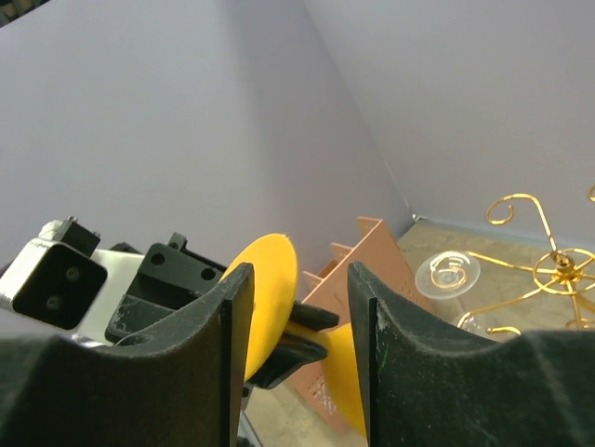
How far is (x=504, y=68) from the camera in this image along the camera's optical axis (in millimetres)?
620

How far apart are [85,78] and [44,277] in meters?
0.69

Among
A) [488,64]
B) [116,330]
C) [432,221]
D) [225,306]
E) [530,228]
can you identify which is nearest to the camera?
[225,306]

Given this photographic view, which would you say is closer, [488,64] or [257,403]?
[488,64]

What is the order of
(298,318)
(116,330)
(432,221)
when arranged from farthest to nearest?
1. (432,221)
2. (116,330)
3. (298,318)

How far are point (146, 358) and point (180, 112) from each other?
85.0 centimetres

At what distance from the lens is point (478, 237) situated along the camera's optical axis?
92.0 cm

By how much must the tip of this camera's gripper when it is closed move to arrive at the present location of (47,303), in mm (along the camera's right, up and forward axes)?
(-142, -26, 52)

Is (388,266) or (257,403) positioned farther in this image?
(257,403)

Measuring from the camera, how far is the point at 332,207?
1011 millimetres

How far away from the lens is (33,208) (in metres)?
0.73

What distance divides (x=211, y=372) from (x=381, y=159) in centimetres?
103.9

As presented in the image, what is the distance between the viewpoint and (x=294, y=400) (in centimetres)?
82.5

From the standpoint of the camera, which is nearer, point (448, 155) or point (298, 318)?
point (298, 318)

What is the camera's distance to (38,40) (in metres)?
0.69

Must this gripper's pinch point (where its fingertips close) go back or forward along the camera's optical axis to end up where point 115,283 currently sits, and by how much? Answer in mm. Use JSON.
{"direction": "forward", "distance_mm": 78}

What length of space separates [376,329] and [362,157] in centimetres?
97.9

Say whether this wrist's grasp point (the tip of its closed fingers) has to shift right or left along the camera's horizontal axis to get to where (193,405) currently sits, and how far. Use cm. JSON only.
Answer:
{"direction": "left", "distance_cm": 1.9}

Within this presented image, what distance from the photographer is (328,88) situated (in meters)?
0.94

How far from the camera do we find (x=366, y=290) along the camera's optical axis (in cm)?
10.8

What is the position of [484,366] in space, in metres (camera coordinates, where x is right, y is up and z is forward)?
(0.021, -0.016, 0.042)

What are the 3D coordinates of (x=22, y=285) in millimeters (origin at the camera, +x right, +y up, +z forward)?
(-150, -30, 192)

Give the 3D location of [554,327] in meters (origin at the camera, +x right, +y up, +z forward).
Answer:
(0.442, -0.174, 0.636)

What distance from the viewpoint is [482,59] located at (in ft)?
2.09

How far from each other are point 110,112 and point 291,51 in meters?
0.44

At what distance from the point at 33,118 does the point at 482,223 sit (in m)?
1.03

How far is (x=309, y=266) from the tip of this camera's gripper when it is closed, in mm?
863
